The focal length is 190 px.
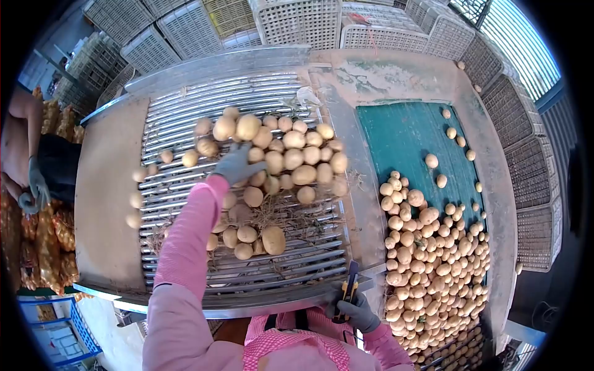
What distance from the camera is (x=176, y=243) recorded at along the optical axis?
10.41 inches

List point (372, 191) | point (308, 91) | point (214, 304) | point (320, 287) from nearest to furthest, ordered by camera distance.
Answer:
point (214, 304) → point (320, 287) → point (308, 91) → point (372, 191)

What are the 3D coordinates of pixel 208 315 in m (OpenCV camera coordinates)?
(-0.186, 0.288, 0.341)

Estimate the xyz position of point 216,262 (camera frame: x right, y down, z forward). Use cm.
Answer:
(-20.5, 20.2, 47.9)

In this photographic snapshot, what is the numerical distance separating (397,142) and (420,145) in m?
0.125

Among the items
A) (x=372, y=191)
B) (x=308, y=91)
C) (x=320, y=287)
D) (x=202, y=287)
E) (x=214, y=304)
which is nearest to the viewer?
(x=202, y=287)

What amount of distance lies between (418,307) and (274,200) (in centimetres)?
73.5

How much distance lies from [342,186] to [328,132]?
0.550 ft

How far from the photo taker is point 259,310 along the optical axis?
39.2 cm

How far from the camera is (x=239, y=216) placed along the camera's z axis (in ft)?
1.573

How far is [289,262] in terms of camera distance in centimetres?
50.4

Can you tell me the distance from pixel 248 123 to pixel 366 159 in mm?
468

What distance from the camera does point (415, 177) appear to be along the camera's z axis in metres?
0.695

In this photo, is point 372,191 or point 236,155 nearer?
point 236,155

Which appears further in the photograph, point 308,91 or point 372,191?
point 372,191

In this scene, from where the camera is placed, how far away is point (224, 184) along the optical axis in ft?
1.291

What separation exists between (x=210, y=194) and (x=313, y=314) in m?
0.430

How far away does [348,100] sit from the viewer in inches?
29.33

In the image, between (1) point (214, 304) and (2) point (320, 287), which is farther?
(2) point (320, 287)

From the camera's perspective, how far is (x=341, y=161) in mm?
524

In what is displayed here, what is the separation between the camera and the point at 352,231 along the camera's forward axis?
549 mm

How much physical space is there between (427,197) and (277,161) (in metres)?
0.655

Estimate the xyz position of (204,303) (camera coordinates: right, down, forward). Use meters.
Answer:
(-0.229, 0.306, 0.411)
